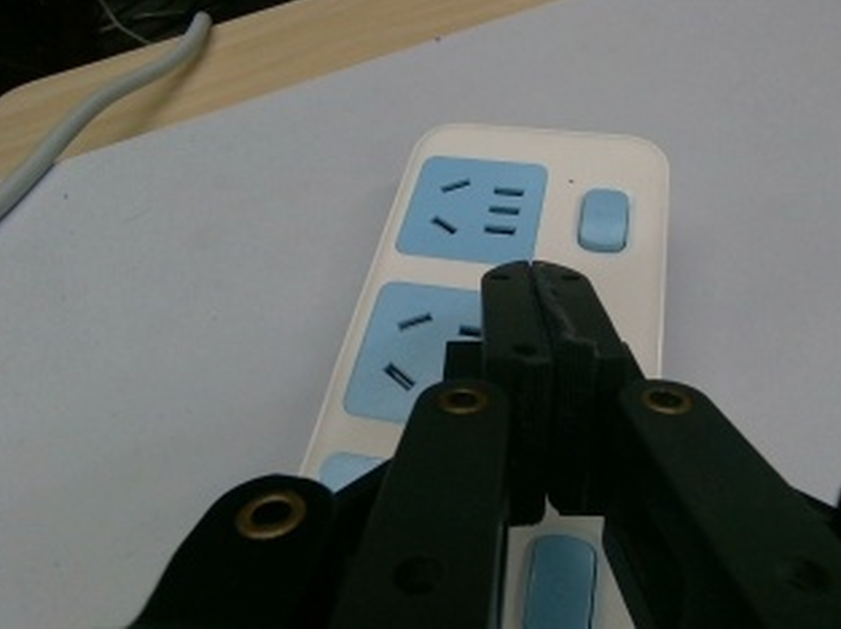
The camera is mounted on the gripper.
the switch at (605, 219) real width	0.01 meters
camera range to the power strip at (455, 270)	0.14 meters
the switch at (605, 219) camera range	0.14 meters
